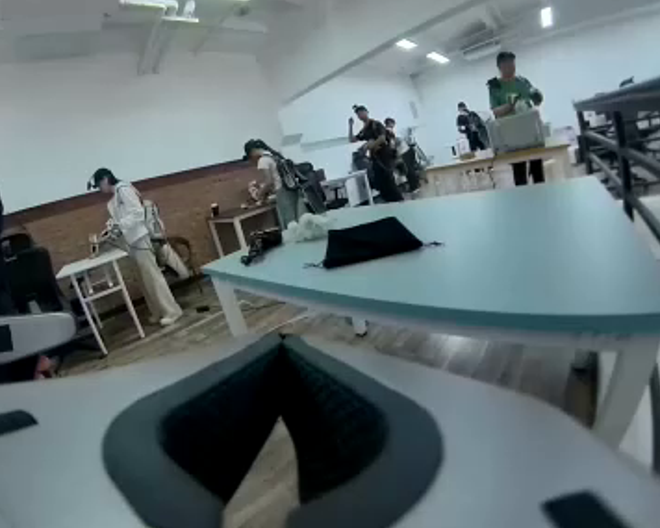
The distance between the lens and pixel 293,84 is 3.37 meters.
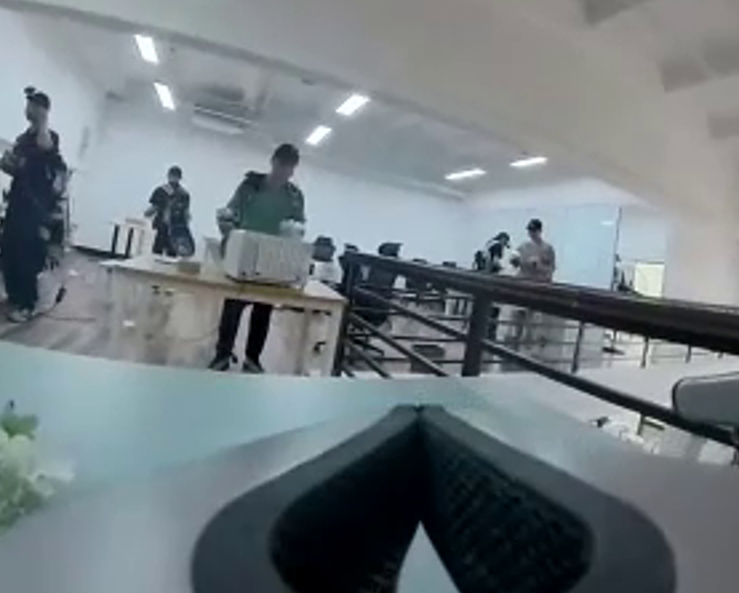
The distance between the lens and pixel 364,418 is 0.70 meters.
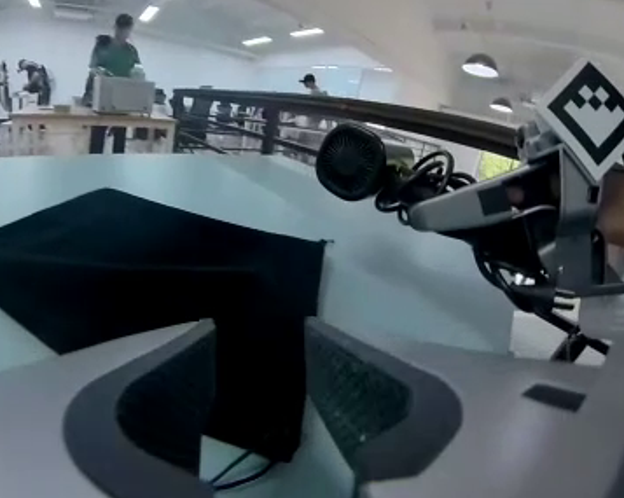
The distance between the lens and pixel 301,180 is 0.66 meters.
